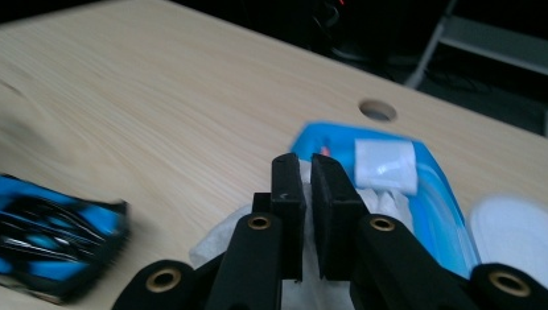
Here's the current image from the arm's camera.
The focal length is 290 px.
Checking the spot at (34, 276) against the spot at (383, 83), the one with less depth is the spot at (34, 276).
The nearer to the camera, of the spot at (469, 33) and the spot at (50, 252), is the spot at (50, 252).
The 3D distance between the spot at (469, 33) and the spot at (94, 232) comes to 208.6 centimeters.
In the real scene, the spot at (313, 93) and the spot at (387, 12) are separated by 151.1 centimeters, point to point.
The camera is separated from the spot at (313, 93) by 38.7 centimeters.
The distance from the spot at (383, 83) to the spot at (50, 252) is 41.9 centimeters.
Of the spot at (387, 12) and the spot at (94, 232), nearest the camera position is the spot at (94, 232).
